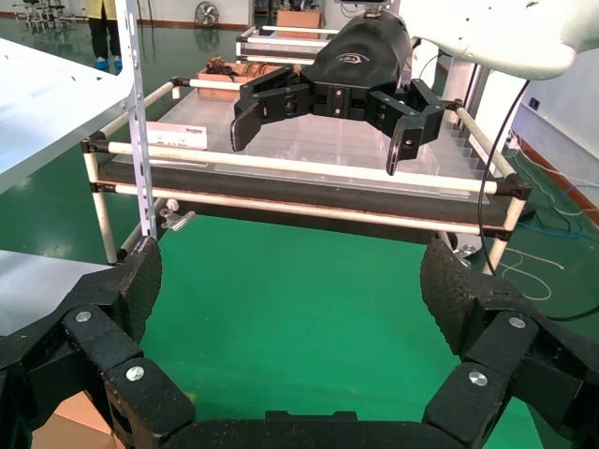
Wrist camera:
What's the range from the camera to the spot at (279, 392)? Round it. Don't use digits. fifty-four centimetres
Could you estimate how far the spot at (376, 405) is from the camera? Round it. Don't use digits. fifty-four centimetres
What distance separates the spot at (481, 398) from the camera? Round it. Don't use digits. eight centimetres
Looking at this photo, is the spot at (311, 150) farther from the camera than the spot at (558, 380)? yep
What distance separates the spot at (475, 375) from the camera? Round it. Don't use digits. nine centimetres
